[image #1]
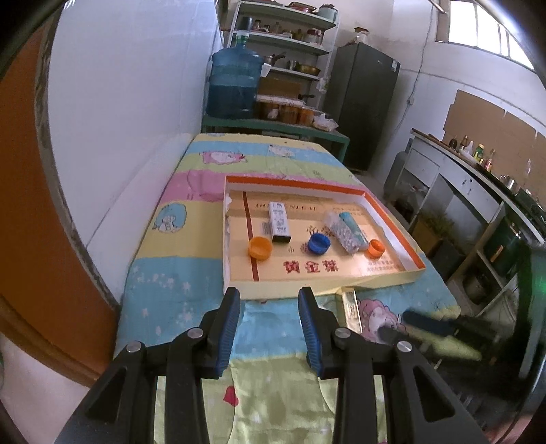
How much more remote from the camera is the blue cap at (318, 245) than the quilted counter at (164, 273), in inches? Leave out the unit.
2.9

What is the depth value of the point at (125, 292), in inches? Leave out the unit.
7.4

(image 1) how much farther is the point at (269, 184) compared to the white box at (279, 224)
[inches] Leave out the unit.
3.2

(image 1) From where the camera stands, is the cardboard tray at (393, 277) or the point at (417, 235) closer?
cardboard tray at (393, 277)

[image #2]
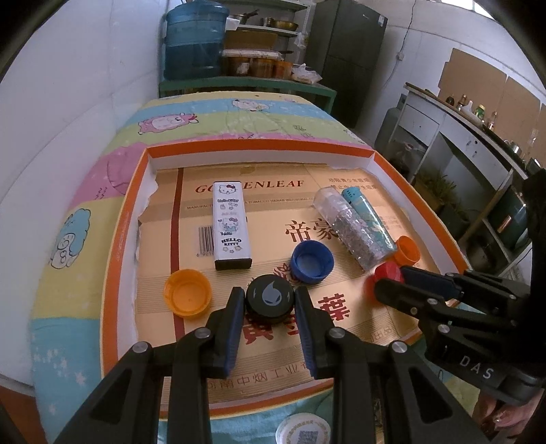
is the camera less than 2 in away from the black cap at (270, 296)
no

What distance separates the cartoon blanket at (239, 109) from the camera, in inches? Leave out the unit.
14.9

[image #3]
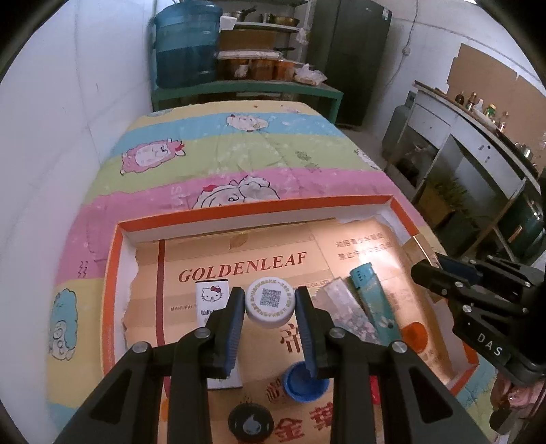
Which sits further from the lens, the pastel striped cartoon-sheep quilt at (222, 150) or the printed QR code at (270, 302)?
pastel striped cartoon-sheep quilt

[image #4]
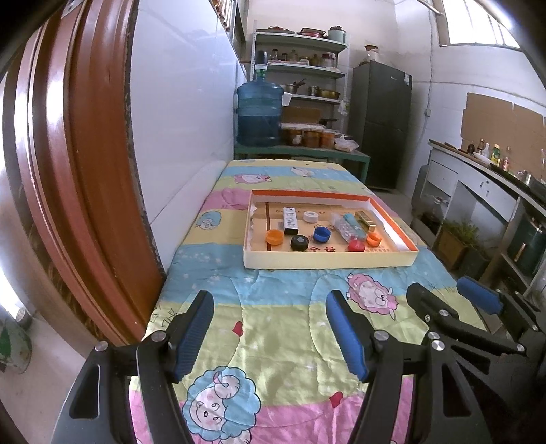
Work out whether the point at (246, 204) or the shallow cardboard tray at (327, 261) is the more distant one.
point at (246, 204)

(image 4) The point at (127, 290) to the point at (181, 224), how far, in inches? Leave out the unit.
7.1

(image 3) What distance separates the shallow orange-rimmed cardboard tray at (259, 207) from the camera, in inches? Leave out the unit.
7.4

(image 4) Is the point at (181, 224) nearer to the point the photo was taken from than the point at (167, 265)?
no

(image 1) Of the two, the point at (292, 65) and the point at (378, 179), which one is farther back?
point at (378, 179)

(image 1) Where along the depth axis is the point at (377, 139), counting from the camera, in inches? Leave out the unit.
77.1

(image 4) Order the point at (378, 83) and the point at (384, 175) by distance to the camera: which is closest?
point at (378, 83)

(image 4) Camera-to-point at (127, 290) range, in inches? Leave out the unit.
7.8

